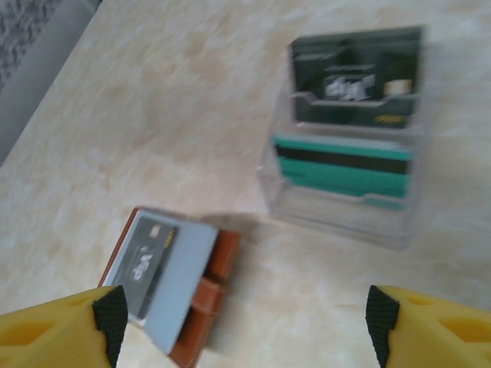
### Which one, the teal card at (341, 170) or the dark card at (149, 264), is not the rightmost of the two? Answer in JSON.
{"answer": "the dark card"}

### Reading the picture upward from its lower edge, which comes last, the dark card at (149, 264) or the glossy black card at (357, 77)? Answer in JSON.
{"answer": "the glossy black card"}

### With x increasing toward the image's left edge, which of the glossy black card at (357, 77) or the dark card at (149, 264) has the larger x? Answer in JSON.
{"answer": "the dark card"}

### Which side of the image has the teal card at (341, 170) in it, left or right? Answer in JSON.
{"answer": "right"}

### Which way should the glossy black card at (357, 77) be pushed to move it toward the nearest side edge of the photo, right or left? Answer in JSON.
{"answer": "right"}

